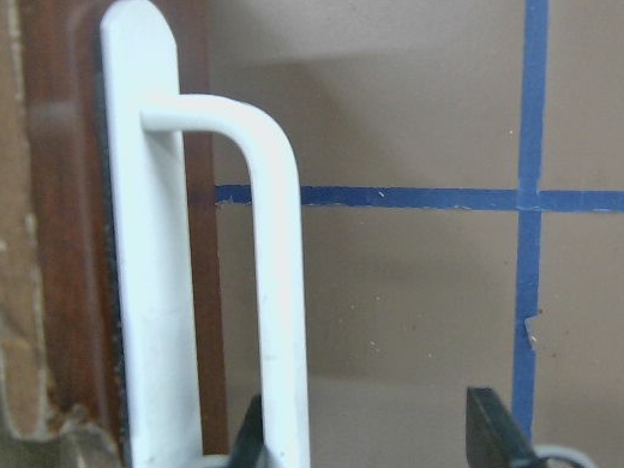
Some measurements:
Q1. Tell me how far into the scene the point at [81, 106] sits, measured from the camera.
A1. 0.114 m

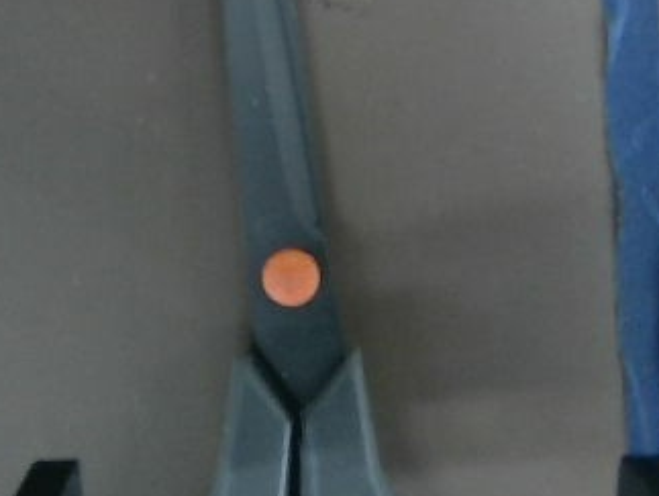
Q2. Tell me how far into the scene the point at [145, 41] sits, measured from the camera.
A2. 0.166 m

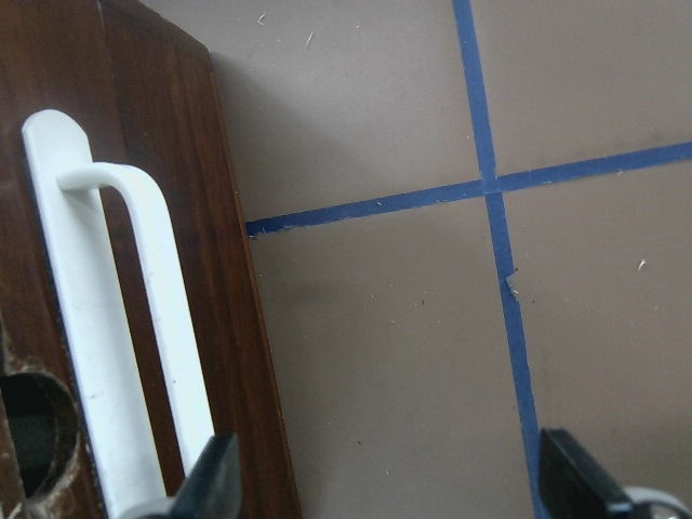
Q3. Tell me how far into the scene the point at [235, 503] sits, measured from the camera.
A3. 0.141 m

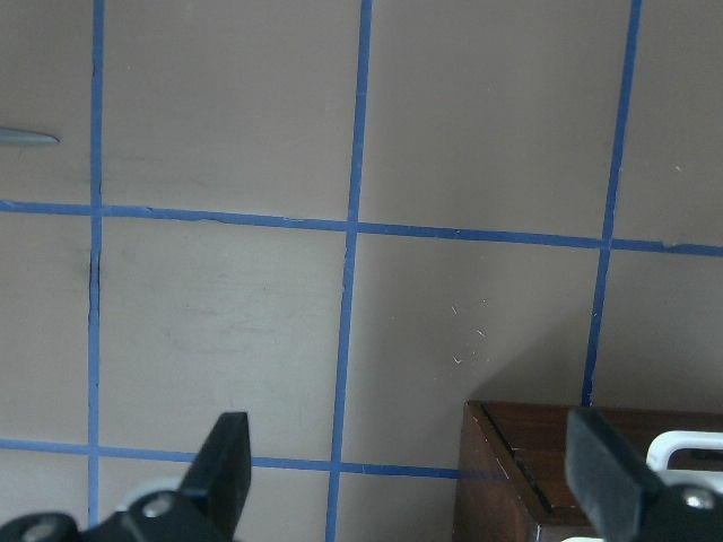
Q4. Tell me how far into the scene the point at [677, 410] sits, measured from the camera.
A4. 0.507 m

